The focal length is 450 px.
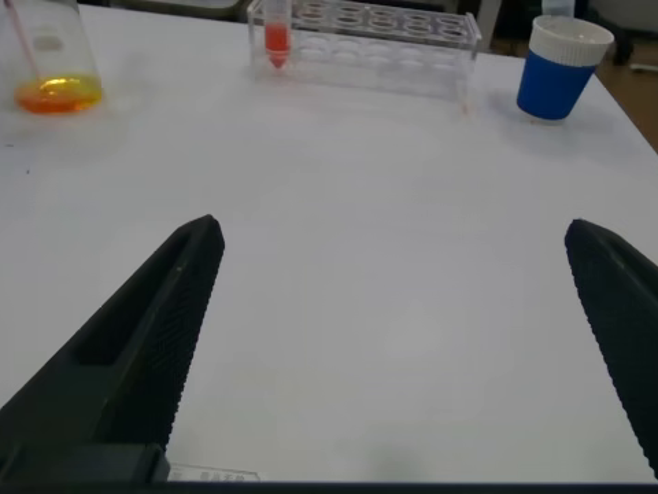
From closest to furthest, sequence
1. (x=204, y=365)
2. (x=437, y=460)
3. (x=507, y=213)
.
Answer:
(x=437, y=460) < (x=204, y=365) < (x=507, y=213)

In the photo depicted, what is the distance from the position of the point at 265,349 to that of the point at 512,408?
14.2 centimetres

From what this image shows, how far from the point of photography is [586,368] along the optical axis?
0.256m

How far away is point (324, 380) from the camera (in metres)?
0.245

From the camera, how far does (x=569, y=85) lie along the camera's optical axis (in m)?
0.433

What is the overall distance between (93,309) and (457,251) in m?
0.242

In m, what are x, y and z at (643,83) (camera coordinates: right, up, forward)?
(1.823, 0.951, 2.440)

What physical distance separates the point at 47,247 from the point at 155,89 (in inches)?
9.34

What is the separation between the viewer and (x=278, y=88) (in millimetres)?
497

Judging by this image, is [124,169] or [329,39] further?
[329,39]

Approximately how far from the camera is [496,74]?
0.562 metres

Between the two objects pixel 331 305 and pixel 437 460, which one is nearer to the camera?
pixel 437 460

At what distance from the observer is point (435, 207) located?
36.0 cm

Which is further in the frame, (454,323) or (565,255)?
(565,255)

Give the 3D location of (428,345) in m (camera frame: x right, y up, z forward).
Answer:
(0.060, -0.059, 0.265)

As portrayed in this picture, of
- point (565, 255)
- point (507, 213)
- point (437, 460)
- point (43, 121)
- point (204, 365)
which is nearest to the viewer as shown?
point (437, 460)

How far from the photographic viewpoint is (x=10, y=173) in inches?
14.35

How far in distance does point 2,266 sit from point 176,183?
0.128 meters

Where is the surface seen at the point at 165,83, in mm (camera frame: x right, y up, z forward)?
(-175, 176, 491)

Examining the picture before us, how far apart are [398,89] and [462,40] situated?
8.5 centimetres

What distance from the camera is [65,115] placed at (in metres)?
0.430

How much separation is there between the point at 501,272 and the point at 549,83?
248 mm

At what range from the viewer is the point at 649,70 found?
2572 millimetres
